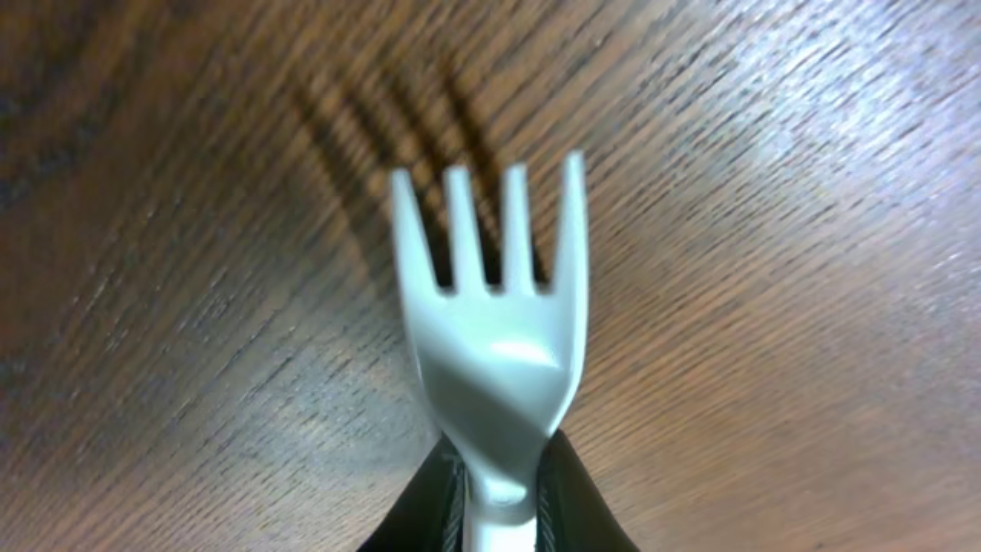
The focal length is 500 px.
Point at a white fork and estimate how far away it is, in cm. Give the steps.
Pixel: (495, 338)
Endpoints: (412, 357), (585, 349)
Size in pixels = √((585 - 412)² + (357 - 349)²) = 173 px
Real size ≈ 2.7 cm
Distance = focal length × real size / size in pixels = 500 × 2.7 / 173 = 7.8 cm
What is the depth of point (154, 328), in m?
0.070
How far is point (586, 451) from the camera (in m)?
0.101
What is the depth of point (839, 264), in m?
0.075
